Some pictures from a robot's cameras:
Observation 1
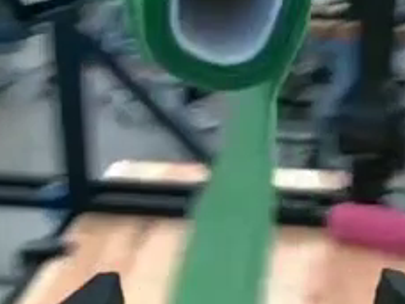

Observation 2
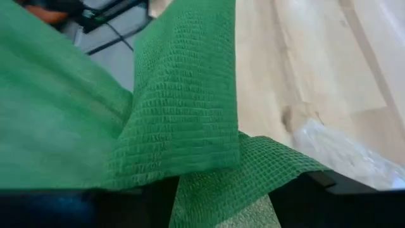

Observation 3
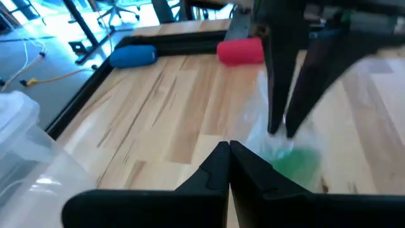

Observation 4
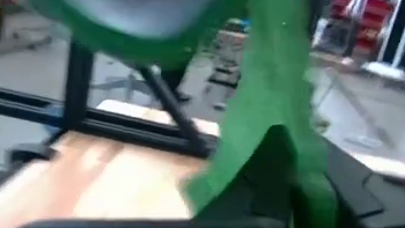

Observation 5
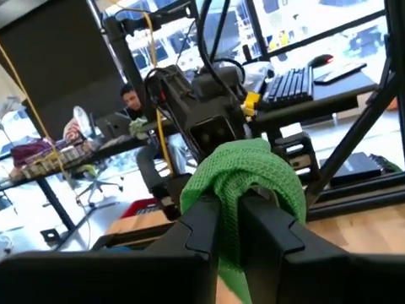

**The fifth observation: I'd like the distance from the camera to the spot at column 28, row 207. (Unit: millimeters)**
3667 millimetres.

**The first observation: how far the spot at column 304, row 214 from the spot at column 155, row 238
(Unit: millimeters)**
187 millimetres.

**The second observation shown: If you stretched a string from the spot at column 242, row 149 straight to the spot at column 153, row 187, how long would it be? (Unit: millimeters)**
48 millimetres.

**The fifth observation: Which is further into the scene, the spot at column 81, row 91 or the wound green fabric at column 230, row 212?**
The spot at column 81, row 91.

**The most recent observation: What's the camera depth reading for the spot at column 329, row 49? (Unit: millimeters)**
3023 millimetres.

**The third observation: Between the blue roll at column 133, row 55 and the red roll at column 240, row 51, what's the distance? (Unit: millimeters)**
254 millimetres.

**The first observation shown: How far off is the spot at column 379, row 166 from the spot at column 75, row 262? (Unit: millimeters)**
368 millimetres.

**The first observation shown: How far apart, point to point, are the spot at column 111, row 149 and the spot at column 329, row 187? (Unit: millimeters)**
2443 millimetres.

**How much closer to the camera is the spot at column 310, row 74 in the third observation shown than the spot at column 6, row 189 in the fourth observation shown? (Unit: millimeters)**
389 millimetres.

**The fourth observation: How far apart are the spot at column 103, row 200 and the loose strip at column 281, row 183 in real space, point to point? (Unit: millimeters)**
485 millimetres.

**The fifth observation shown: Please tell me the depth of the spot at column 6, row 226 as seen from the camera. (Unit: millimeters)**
3608 millimetres.

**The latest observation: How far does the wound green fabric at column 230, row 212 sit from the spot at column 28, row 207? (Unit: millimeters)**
4368 millimetres.

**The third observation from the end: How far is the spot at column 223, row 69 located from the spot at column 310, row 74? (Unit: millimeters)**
311 millimetres.

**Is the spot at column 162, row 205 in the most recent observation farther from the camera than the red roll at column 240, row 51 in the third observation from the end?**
No.

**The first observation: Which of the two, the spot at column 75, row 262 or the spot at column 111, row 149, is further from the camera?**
The spot at column 111, row 149.

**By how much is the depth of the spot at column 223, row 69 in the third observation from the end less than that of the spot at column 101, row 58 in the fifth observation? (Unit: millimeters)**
2771 millimetres.

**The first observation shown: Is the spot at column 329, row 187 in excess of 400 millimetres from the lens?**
Yes.

